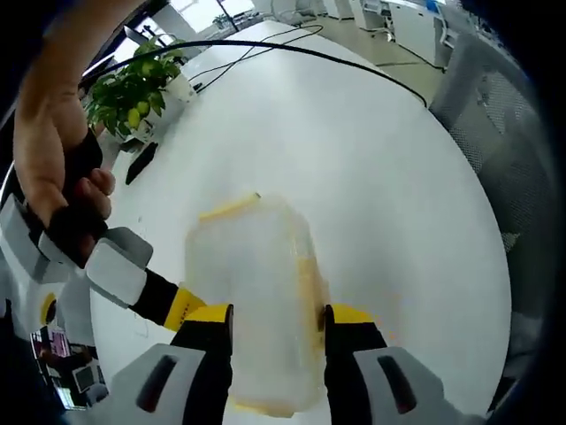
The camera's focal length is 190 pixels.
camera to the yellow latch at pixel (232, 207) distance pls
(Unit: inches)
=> ~9.8 inches
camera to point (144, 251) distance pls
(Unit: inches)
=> ~3.4 inches
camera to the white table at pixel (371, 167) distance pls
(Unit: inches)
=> ~7.6 inches
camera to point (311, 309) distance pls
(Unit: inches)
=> ~6.7 inches
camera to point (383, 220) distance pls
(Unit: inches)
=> ~6.8 inches
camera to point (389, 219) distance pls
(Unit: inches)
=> ~6.7 inches
